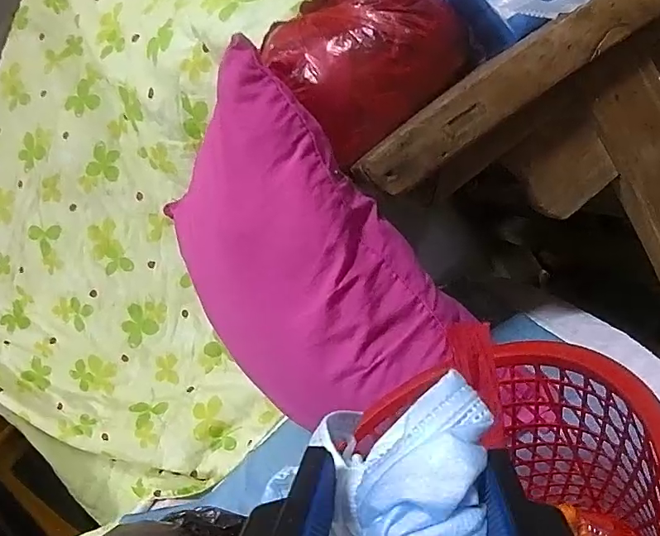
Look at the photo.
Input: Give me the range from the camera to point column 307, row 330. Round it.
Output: approx. 38 cm
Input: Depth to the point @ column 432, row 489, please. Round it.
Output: approx. 10 cm
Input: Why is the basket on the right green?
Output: It's actually red, not green.
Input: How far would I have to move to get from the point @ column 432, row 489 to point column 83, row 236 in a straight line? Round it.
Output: approx. 123 cm
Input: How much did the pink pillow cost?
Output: Can't tell from the photo.
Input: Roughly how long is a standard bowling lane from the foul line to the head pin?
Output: A standard bowling lane is 60 feet, or about 18.3 metres, from the foul line to the head pin.
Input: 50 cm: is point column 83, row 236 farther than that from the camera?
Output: yes
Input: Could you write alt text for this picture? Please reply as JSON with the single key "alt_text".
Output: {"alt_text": "A gripper holding a bunched light-blue cloth beside a red plastic basket, with a pink pillow lying on a green leaf-patterned sheet."}
